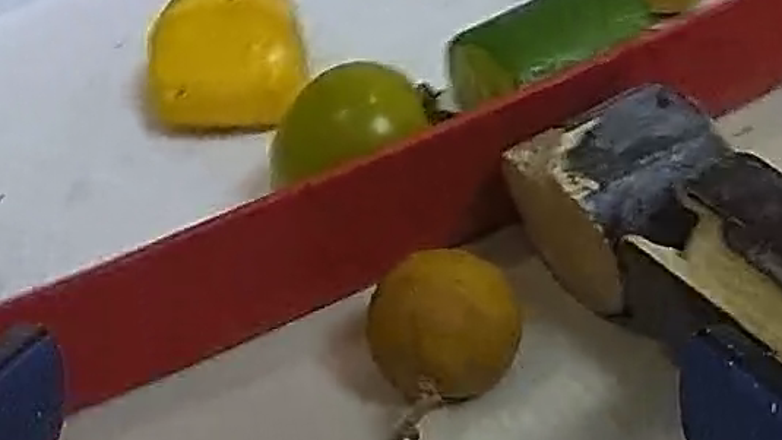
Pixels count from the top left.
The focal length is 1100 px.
Would the part of the red tray at [135, 316] be in the half of this photo touching the neighbouring image if the neighbour went on the left? yes
Would taping a card over the right half of the image leave the red tray at [135, 316] mostly uncovered? yes
